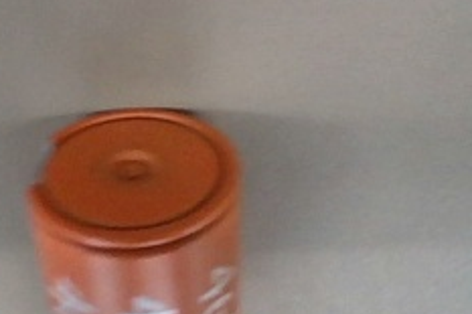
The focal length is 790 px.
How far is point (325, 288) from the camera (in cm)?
21.8
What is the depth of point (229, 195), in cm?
16.1
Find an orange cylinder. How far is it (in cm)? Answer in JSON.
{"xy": [134, 197], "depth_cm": 16.0}
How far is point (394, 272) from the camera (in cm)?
21.4
